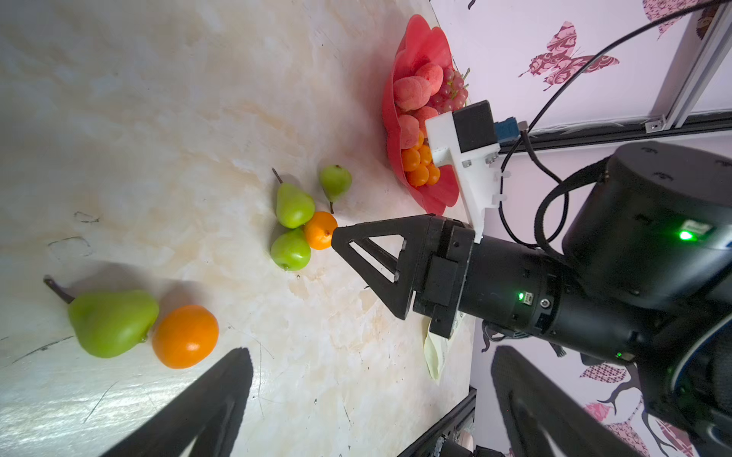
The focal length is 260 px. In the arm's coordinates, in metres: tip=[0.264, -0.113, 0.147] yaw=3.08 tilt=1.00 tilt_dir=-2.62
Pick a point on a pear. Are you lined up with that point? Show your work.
Pear: pixel (296, 203)
Spot straight below the gripper: (208, 299)
Error right in the picture ≈ 0.053 m
Error up in the picture ≈ 0.064 m
Picture right, in the arm's axes = (cos(yaw), sin(yaw)) = (cos(3.08), sin(3.08)) = (-0.998, 0.062)
Picture up, in the arm's axes = (-sin(yaw), cos(yaw)) = (-0.062, -0.998)
Move = error right × picture right + error up × picture up = 0.053 × (-0.998, 0.062) + 0.064 × (-0.062, -0.998) = (-0.057, -0.061) m
Target = tip + move = (0.264, -0.113) + (-0.057, -0.061) = (0.207, -0.174) m
Length of the move = √((-0.057)² + (-0.061)²) = 0.083 m
Lined up (within 0.02 m)? 0.083 ≥ 0.02, so no
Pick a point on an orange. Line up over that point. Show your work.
Orange: pixel (186, 334)
Spot straight below the gripper: (208, 299)
Error right in the picture ≈ -0.022 m
Error up in the picture ≈ -0.008 m
Picture right, in the arm's axes = (cos(yaw), sin(yaw)) = (cos(3.08), sin(3.08)) = (-0.998, 0.062)
Picture up, in the arm's axes = (-sin(yaw), cos(yaw)) = (-0.062, -0.998)
Move = error right × picture right + error up × picture up = -0.022 × (-0.998, 0.062) + (-0.008) × (-0.062, -0.998) = (0.022, 0.007) m
Target = tip + move = (0.264, -0.113) + (0.022, 0.007) = (0.286, -0.106) m
Length of the move = √(0.022² + 0.007²) = 0.023 m
Lined up to begin with (within 0.02 m)? 0.023 ≥ 0.02, so no
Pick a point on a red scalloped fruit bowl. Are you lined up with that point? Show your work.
Red scalloped fruit bowl: pixel (423, 46)
Spot straight below the gripper: (208, 299)
Error right in the picture ≈ 0.254 m
Error up in the picture ≈ 0.280 m
Picture right, in the arm's axes = (cos(yaw), sin(yaw)) = (cos(3.08), sin(3.08)) = (-0.998, 0.062)
Picture up, in the arm's axes = (-sin(yaw), cos(yaw)) = (-0.062, -0.998)
Move = error right × picture right + error up × picture up = 0.254 × (-0.998, 0.062) + 0.280 × (-0.062, -0.998) = (-0.271, -0.264) m
Target = tip + move = (0.264, -0.113) + (-0.271, -0.264) = (-0.007, -0.377) m
Length of the move = √((-0.271)² + (-0.264)²) = 0.378 m
Lined up (within 0.02 m)? 0.378 ≥ 0.02, so no
